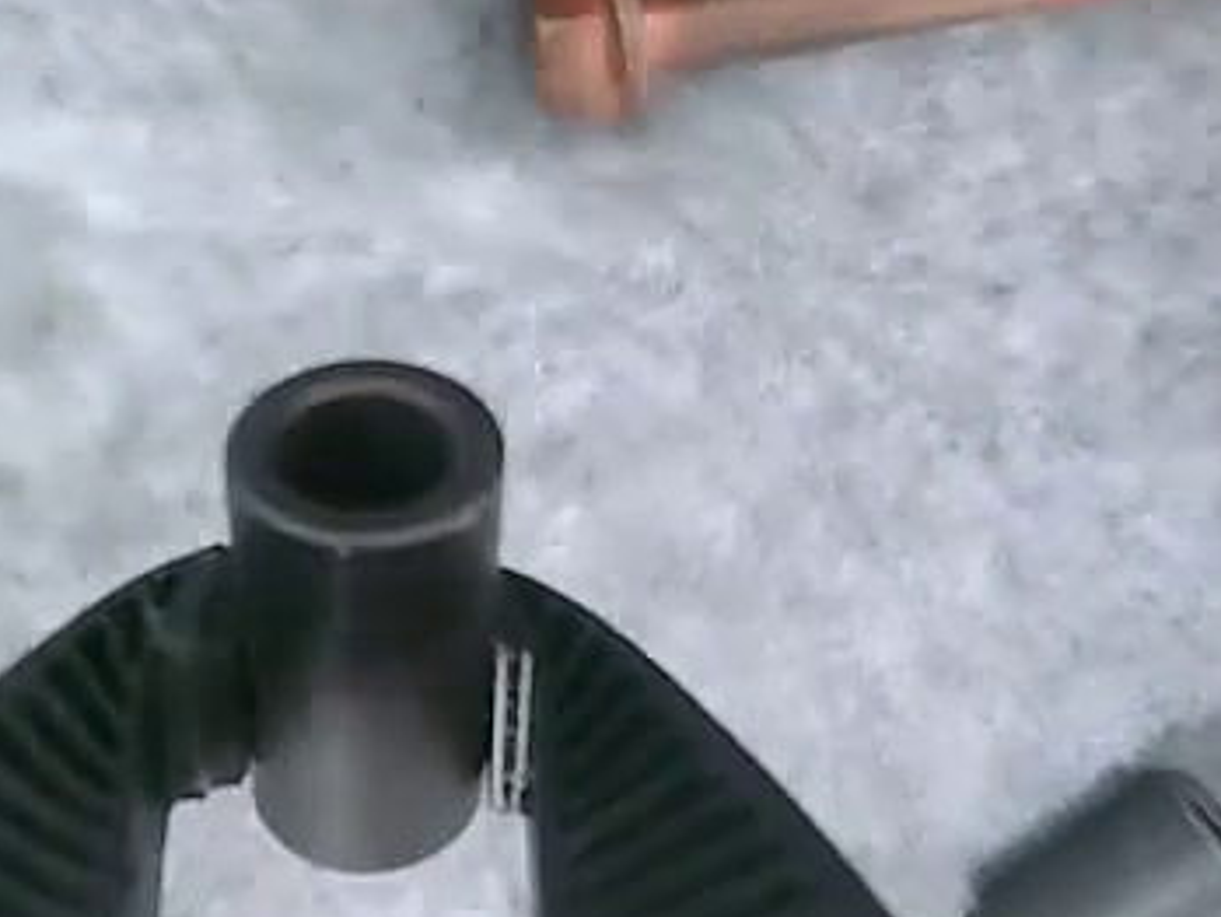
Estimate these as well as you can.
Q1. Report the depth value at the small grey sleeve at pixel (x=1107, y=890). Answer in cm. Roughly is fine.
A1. Maybe 19 centimetres.

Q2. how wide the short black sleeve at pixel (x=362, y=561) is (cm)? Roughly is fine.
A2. It measures about 2 centimetres.

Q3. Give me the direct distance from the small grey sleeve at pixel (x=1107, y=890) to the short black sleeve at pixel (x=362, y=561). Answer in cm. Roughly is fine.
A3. 13 centimetres

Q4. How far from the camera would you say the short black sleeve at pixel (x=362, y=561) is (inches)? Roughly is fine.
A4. Approximately 4 inches.

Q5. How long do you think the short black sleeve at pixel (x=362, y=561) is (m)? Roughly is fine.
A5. 0.04 metres end to end.

